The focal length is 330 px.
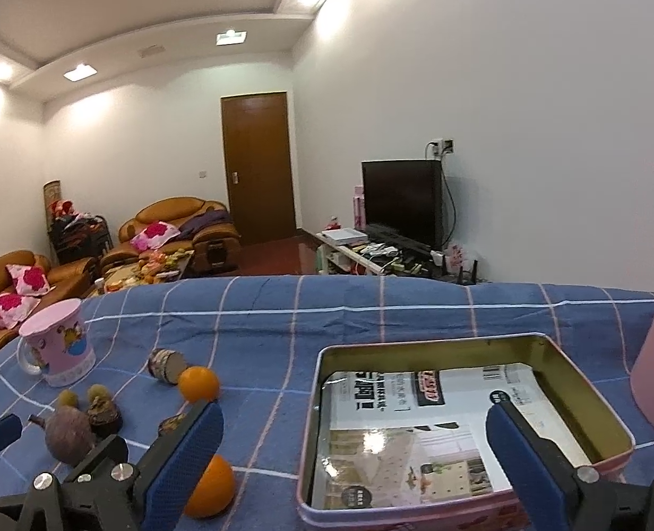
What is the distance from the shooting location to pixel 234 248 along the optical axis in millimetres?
3316

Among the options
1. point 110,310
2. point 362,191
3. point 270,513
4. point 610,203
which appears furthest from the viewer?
point 362,191

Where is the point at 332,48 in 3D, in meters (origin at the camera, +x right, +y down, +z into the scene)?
(0.008, -2.136, 2.676)

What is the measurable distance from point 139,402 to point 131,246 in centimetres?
348.3

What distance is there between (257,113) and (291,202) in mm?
1387

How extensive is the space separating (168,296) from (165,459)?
358 millimetres

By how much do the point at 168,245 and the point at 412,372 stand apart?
3346mm

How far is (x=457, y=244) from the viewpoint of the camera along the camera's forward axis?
1577 mm

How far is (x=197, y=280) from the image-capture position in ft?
1.342

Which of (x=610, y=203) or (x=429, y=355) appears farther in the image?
(x=610, y=203)

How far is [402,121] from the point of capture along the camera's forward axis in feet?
6.186

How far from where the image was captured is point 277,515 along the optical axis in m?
0.154

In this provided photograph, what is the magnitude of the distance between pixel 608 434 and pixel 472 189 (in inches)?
57.68

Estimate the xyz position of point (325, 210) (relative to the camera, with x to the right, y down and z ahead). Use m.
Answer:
(-0.025, -0.615, 3.601)

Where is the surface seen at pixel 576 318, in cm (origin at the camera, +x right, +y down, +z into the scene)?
(25.5, 4.5, 26.1)

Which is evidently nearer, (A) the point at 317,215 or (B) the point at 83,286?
(B) the point at 83,286

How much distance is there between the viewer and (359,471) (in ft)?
0.602

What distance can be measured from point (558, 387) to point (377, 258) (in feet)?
5.153

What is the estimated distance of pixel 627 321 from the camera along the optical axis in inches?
9.49

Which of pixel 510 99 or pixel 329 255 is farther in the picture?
pixel 329 255

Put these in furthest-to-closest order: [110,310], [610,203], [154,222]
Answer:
[154,222]
[610,203]
[110,310]

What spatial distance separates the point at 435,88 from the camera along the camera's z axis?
4.974 ft

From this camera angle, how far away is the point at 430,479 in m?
0.168
